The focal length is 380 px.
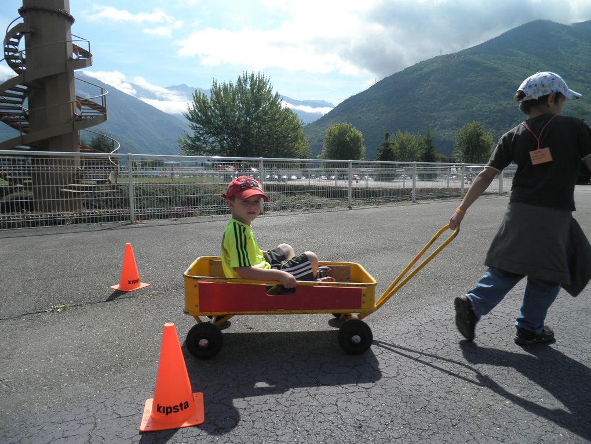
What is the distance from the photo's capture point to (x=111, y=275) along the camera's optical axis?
203 inches

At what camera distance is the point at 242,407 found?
2320 mm

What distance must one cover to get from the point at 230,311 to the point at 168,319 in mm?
1196

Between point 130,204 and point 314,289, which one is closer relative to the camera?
point 314,289

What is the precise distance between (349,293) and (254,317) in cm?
129

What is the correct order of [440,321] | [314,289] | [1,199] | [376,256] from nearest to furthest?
[314,289] → [440,321] → [376,256] → [1,199]

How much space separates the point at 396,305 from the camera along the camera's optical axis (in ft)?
13.4

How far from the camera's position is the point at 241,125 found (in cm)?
4359

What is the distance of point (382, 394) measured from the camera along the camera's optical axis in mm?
2451

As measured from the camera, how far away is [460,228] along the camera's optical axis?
8.83m

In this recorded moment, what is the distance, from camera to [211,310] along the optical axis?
9.26ft

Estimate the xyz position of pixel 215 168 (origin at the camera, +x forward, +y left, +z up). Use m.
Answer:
(10.48, 2.23, 1.48)

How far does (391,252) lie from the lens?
6484 millimetres

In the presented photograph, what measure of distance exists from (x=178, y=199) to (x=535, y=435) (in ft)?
30.8

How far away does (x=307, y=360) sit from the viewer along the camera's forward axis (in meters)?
2.92

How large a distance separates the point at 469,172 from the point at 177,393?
59.4ft

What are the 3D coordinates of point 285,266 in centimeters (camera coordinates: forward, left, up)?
(317, 9, -37)

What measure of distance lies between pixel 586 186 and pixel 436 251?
28764mm

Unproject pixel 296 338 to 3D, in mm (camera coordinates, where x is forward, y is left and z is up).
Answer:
(3320, -13, -1020)

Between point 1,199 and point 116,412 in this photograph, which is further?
point 1,199

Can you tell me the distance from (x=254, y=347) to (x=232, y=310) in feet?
1.67

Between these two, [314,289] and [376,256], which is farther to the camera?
[376,256]

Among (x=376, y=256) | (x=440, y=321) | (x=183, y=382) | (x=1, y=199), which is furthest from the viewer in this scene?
(x=1, y=199)
